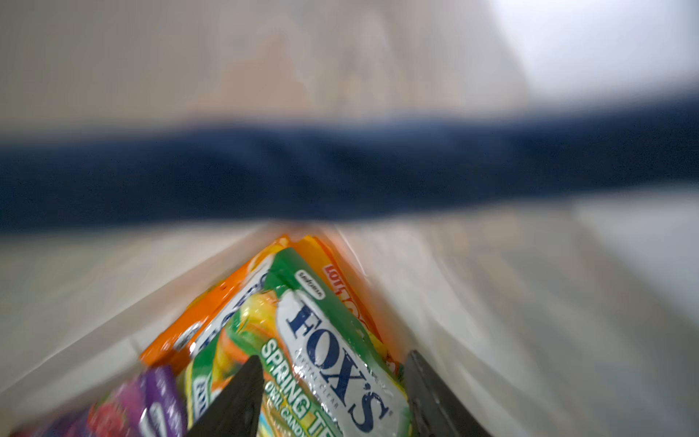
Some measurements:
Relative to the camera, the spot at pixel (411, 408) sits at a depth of 0.085 m.
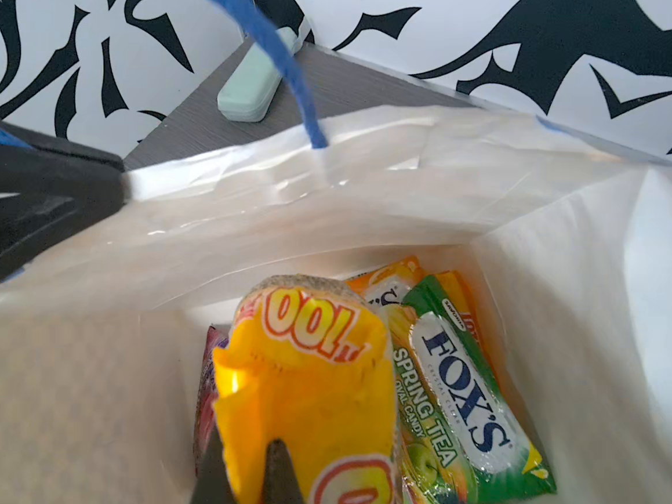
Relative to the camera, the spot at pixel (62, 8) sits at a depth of 0.476 m.
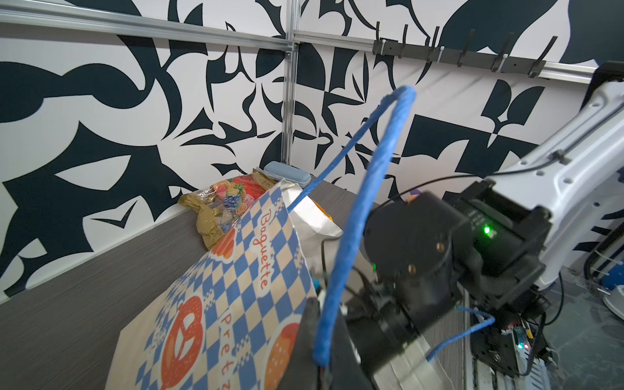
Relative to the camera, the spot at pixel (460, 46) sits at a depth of 0.560 m.
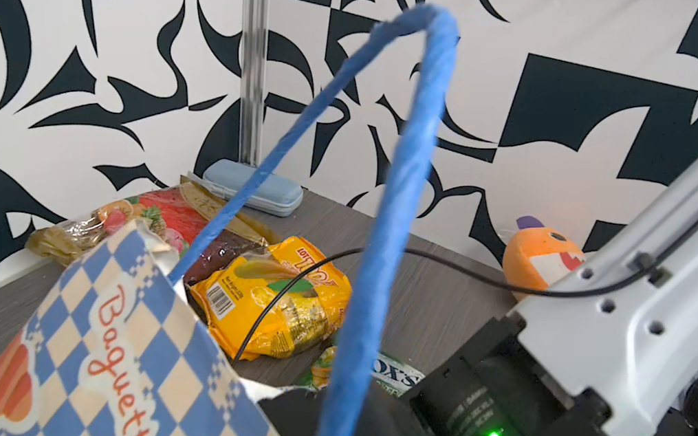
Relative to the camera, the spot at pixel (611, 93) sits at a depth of 0.658 m.
